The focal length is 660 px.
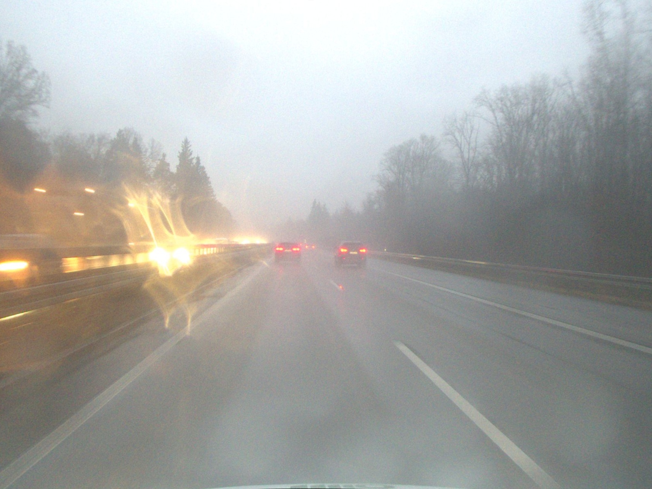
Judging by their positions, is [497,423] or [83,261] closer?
[497,423]

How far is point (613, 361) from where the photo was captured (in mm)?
9147

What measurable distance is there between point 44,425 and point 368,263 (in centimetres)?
3685

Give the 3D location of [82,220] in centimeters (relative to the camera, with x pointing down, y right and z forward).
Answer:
(-122, -1270, 3404)

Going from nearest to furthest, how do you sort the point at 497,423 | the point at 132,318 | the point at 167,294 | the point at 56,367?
the point at 497,423
the point at 56,367
the point at 132,318
the point at 167,294

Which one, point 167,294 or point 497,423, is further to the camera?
point 167,294

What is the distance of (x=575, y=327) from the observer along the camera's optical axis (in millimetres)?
13058

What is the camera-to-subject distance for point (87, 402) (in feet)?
20.2

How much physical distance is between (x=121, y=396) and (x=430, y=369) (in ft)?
12.4

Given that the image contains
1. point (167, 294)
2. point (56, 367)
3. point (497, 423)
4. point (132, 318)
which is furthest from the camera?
point (167, 294)

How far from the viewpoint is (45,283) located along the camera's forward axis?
32.5 feet

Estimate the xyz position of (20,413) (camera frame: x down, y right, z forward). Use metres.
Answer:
(1.47, -2.80, 5.97)

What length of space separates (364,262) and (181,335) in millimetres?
31485

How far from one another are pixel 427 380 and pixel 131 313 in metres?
6.26

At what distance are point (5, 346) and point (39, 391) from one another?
4.04 ft

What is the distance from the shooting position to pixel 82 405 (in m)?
6.02

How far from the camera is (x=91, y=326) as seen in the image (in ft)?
32.0

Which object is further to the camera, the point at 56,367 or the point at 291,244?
the point at 291,244

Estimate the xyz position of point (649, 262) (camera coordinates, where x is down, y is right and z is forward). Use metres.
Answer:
(0.47, 8.67, 17.91)

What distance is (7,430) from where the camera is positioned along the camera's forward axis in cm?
532

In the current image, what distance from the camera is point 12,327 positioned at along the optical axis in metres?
8.02

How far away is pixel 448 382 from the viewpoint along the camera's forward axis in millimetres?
7557

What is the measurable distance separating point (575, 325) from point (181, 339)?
7.79 m
